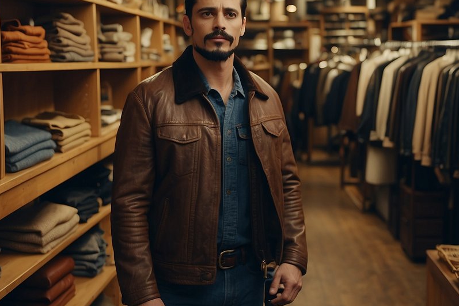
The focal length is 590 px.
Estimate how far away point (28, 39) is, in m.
2.529
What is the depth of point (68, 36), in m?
2.938
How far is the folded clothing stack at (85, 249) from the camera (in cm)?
305.7
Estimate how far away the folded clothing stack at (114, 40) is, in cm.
376.0
